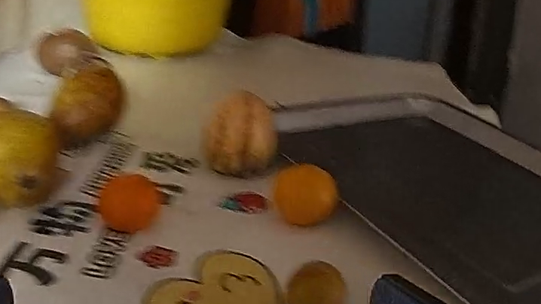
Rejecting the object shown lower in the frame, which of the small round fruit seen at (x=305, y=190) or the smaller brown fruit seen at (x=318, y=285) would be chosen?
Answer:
The small round fruit.
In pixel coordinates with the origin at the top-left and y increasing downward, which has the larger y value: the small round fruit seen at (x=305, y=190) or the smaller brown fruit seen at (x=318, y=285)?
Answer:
The smaller brown fruit.
